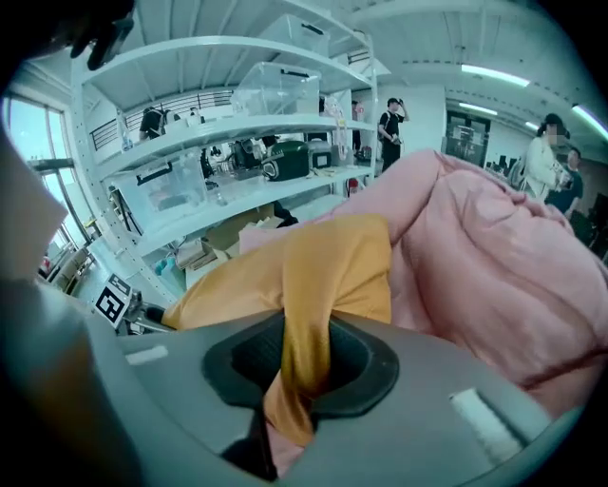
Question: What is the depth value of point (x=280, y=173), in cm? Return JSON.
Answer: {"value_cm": 99.3}

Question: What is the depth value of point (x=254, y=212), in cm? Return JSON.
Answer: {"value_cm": 95.7}

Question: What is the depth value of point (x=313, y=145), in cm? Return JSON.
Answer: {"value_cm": 118.0}

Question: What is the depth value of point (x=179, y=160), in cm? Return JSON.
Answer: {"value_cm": 49.9}

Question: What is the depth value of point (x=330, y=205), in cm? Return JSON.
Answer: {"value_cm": 163.8}

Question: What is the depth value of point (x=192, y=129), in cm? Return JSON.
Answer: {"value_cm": 44.3}

